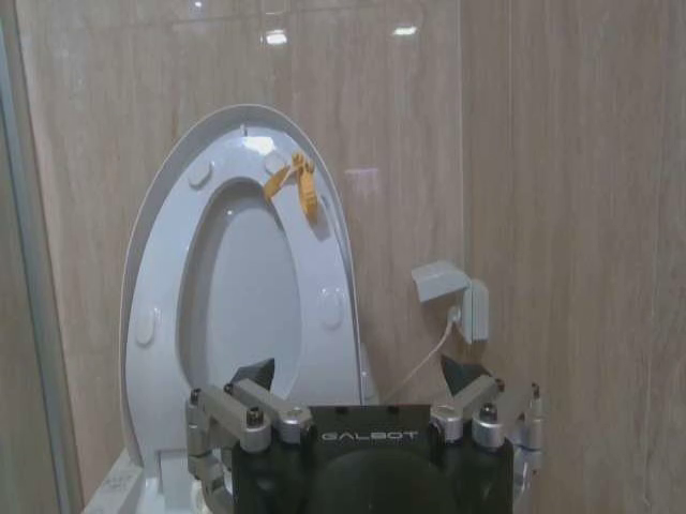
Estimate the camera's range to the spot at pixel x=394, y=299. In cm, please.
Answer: 91.6 cm.
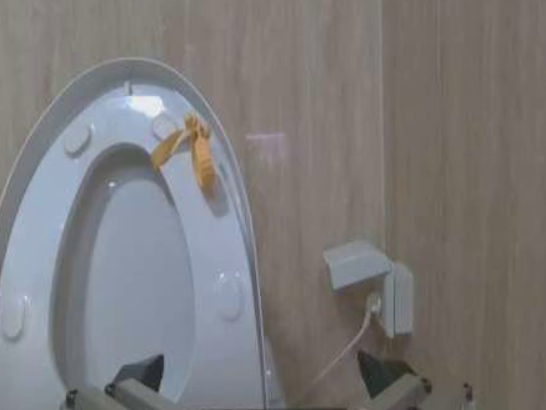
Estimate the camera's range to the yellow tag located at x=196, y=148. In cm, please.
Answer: 56.0 cm.
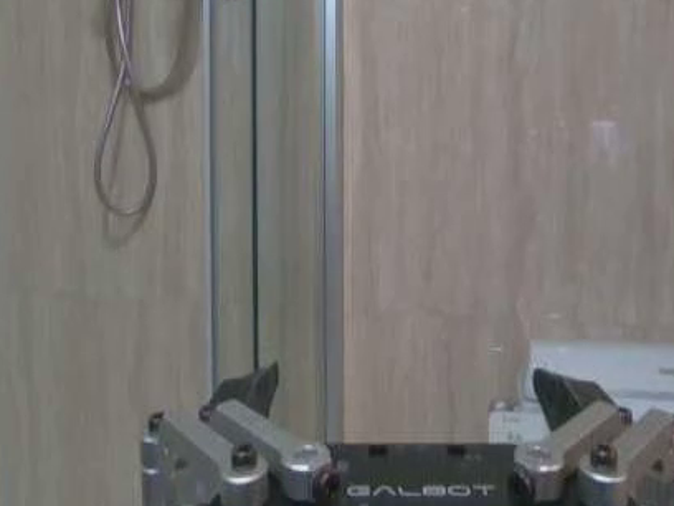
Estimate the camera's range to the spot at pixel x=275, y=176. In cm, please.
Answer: 92.4 cm.
